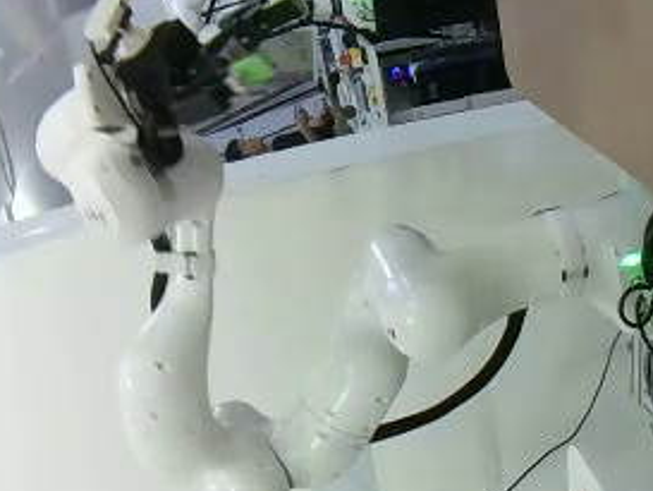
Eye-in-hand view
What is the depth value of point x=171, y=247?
95 cm
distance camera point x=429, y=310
96 cm
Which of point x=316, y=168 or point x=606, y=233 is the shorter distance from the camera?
point x=606, y=233
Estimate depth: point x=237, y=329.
222 cm
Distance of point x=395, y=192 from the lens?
212 cm
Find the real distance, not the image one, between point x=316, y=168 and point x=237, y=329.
47 cm
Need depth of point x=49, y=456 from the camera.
233 cm
